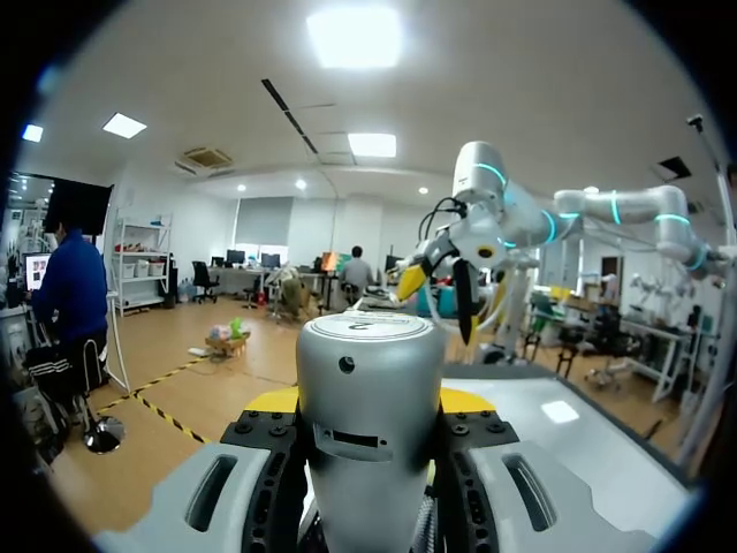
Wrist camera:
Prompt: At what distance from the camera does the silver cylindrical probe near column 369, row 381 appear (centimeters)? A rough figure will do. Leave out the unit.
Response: 6

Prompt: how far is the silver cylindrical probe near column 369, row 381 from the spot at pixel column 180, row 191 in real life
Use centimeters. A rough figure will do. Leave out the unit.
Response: 539

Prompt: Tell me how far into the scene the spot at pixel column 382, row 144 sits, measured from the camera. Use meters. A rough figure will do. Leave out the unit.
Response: 2.82

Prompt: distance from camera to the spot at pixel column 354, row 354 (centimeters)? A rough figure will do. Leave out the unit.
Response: 7

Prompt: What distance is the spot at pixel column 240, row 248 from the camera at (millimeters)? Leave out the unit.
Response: 4829

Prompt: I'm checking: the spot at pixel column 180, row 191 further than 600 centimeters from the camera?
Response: No.

